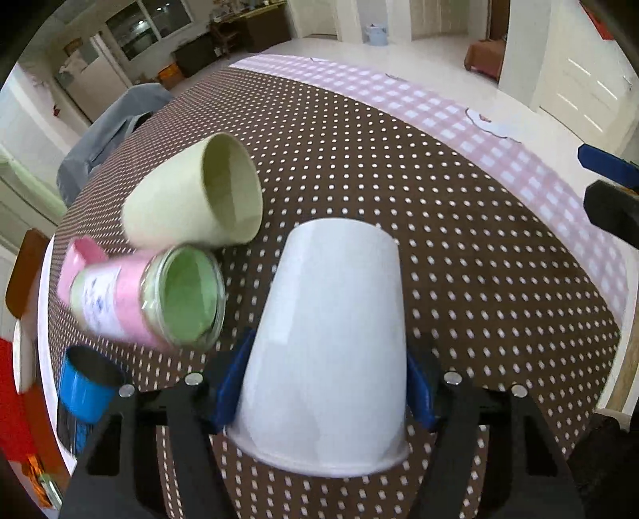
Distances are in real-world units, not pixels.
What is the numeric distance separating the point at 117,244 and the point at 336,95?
32.1 cm

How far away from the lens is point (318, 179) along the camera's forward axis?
0.19 meters

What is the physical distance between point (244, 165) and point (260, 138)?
8.0 centimetres

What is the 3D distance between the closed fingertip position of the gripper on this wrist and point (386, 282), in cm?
5.6

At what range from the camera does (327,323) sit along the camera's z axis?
75 millimetres

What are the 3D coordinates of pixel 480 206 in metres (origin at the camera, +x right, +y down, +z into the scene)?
(0.120, -0.047, 0.153)

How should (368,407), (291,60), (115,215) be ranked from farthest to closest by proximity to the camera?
(291,60)
(115,215)
(368,407)

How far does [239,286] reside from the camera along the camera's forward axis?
0.17 m

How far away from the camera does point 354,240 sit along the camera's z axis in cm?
9.0

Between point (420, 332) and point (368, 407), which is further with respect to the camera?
point (420, 332)

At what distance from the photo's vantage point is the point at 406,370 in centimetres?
8.4

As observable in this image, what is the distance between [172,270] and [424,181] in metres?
0.19

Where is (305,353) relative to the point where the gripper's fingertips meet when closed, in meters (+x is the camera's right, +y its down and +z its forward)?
(-0.004, -0.009, -0.060)

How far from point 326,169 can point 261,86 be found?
9.48 inches

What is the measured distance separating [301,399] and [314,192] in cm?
15.7

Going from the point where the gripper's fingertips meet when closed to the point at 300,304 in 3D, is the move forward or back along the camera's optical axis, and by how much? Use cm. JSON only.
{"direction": "back", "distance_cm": 5.1}

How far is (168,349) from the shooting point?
0.394ft

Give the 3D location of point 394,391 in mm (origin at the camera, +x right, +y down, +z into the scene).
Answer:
(24, 41, 73)

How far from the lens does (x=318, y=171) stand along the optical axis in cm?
19.6

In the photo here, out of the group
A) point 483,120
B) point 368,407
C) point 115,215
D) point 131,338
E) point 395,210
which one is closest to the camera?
point 368,407

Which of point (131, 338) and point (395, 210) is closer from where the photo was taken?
point (131, 338)

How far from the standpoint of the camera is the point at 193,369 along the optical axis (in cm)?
15.0

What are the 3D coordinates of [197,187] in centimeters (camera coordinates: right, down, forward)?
(-6.8, -4.4, 11.8)

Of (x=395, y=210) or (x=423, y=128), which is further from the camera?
(x=423, y=128)

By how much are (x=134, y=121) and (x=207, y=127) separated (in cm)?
51.0

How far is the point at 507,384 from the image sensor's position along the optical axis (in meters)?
0.11

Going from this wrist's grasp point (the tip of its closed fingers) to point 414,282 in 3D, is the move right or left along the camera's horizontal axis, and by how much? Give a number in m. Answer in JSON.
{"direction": "right", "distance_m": 0.059}
